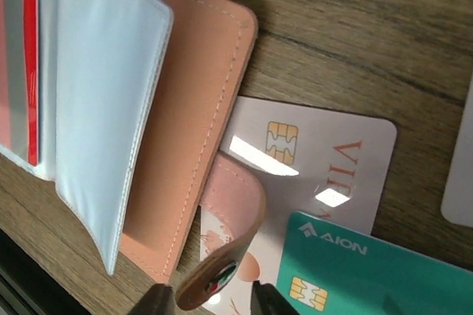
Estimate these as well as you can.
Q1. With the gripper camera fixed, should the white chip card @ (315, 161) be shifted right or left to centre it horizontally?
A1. left

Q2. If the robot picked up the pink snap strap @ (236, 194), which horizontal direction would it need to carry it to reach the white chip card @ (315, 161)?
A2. right

